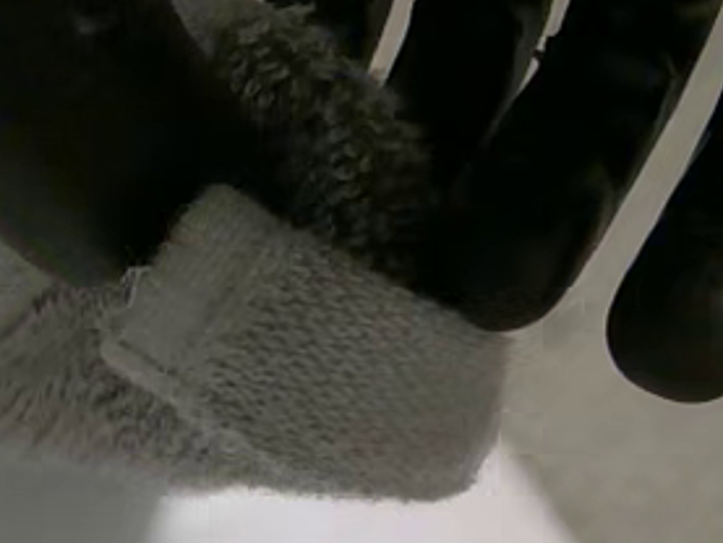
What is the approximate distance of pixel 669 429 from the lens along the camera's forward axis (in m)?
0.587

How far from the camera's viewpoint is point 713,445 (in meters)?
0.574

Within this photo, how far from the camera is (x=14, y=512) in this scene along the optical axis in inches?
12.22

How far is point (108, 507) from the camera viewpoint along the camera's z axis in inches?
13.37

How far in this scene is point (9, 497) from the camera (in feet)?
1.026

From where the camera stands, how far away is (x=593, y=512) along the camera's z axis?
0.607 meters

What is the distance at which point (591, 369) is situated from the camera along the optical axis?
24.13 inches
